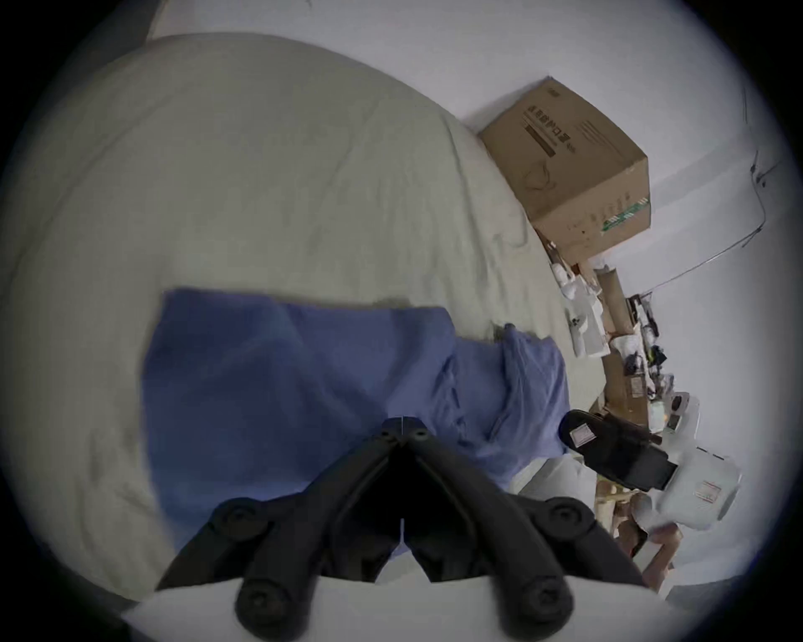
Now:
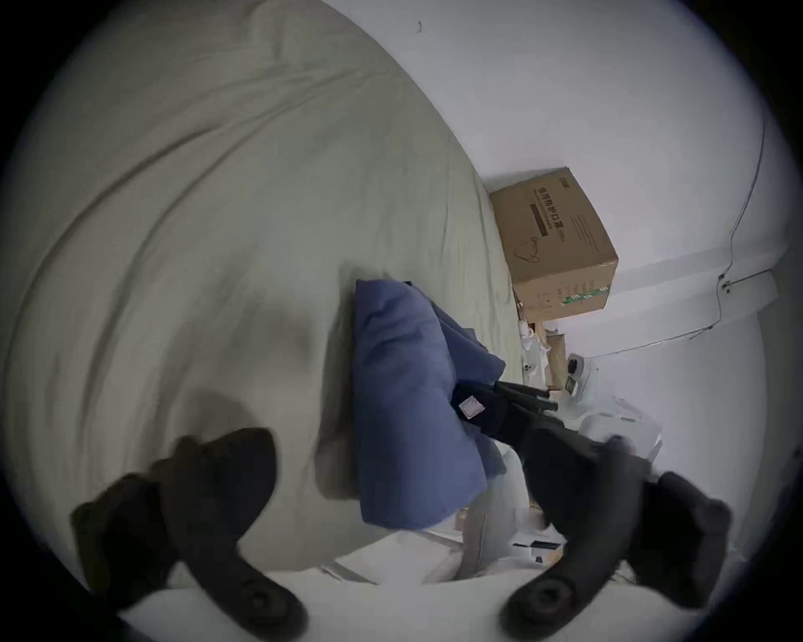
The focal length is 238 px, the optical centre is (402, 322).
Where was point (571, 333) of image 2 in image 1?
[621, 266]
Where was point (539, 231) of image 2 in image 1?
[545, 152]
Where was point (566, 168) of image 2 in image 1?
[549, 78]
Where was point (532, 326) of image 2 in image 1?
[575, 268]
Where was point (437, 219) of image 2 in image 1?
[312, 154]
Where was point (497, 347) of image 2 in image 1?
[503, 307]
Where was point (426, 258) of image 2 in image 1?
[257, 208]
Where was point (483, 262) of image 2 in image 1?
[455, 194]
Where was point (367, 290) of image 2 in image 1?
moved
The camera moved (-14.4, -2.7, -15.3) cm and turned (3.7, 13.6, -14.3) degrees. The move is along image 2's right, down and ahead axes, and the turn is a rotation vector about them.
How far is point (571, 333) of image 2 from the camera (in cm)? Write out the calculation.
In image 1: (621, 266)
Lens distortion: too large to triangulate
Estimated depth ≈ 212.2 cm
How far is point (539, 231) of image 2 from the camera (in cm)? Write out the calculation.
In image 1: (545, 152)
Lens distortion: too large to triangulate
Estimated depth ≈ 92.2 cm
